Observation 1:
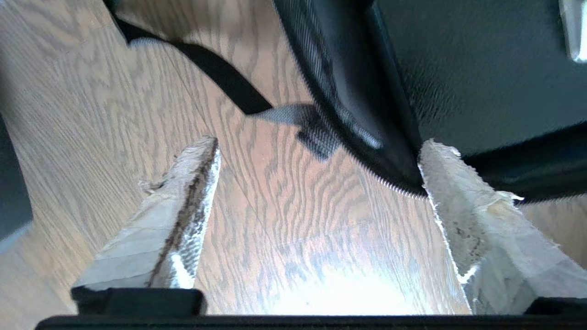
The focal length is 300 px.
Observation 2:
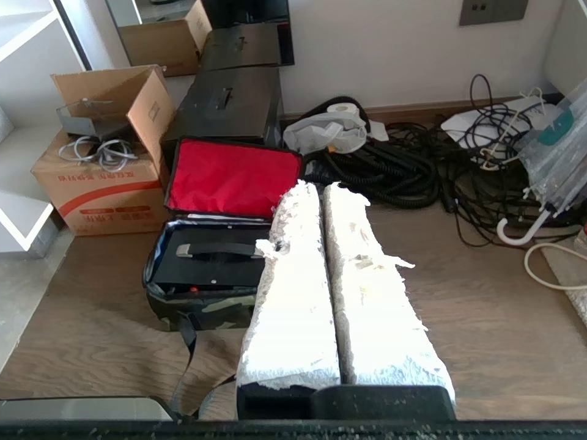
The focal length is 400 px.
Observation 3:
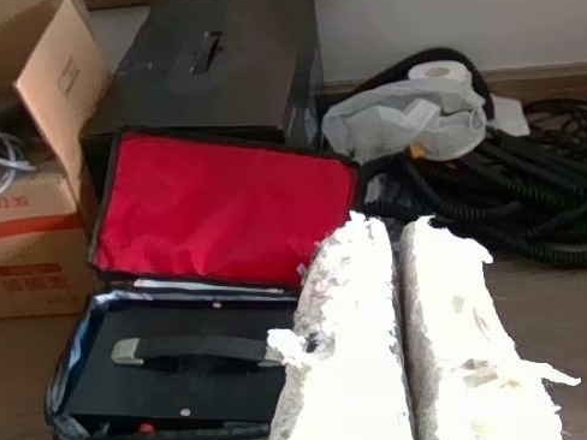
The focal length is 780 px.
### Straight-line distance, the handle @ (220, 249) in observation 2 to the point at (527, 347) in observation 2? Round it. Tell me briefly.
About 25 inches.

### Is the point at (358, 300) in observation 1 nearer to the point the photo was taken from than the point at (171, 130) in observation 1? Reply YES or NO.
NO.

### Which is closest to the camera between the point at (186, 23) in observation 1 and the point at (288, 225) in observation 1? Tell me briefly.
I'd say the point at (186, 23) in observation 1.

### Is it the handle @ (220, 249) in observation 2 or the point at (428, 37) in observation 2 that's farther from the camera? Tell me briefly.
The point at (428, 37) in observation 2 is further.

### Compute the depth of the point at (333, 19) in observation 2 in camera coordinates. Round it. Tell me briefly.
Somewhere near 44 inches.

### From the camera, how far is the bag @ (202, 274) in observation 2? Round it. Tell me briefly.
I'd estimate 30 inches.

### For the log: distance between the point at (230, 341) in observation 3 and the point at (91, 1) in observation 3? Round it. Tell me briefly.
Just about 30 inches.

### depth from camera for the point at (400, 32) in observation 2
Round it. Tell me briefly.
Roughly 45 inches from the viewpoint.

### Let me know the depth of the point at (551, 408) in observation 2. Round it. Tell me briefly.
I'd estimate 27 inches.

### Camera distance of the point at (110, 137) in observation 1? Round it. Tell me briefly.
Looks like 14 inches.

